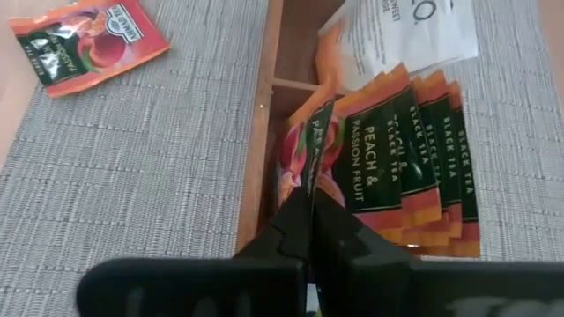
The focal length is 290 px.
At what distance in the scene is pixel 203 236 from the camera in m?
0.16

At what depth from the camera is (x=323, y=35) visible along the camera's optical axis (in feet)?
0.59

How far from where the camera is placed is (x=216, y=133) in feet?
0.58

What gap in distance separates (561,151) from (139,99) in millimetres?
292

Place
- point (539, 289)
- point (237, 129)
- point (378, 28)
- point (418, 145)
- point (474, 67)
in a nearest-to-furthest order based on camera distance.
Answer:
point (539, 289) < point (418, 145) < point (378, 28) < point (237, 129) < point (474, 67)

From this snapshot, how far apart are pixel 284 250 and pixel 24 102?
193 millimetres

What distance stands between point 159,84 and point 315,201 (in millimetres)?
141

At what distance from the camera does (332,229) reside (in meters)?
0.07

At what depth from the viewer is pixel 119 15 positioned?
0.19 m

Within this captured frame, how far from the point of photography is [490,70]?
217mm

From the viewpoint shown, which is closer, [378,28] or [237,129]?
[378,28]

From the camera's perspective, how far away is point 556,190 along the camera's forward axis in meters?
0.19

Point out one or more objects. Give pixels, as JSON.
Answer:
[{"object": "tea sachet", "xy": [304, 150]}]

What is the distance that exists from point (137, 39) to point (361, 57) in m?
0.14

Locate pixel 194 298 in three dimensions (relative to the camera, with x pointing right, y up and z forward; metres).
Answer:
(-0.011, -0.017, 0.035)

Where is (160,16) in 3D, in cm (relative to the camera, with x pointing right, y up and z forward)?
(-8.3, 9.9, 19.7)

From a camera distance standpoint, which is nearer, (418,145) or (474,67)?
(418,145)

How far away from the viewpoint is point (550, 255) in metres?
0.18
